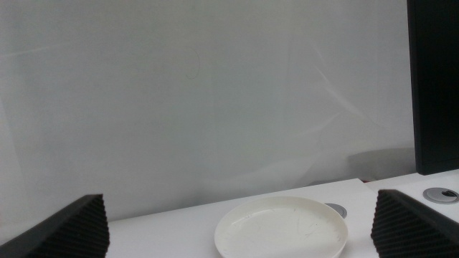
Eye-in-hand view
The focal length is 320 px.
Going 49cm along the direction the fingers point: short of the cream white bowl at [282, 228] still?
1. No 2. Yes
1
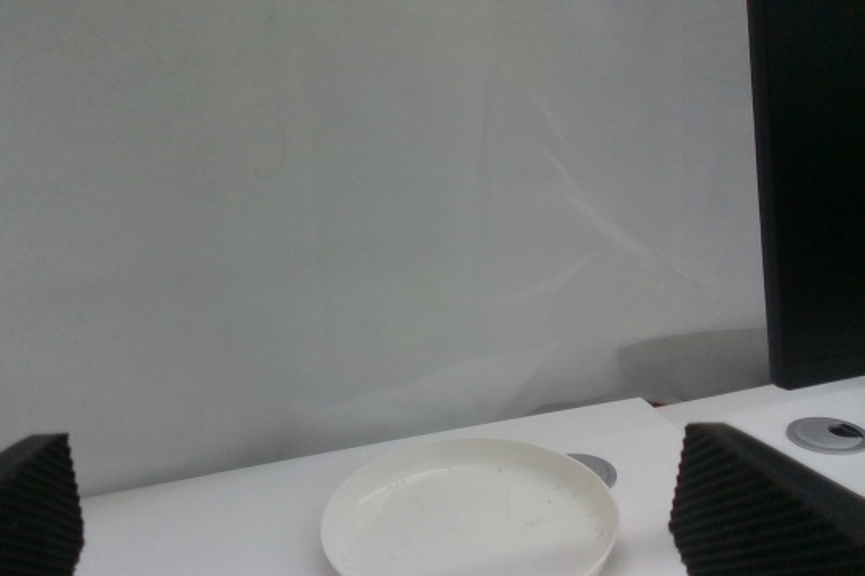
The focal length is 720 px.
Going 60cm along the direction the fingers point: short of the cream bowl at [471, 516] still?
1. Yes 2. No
2
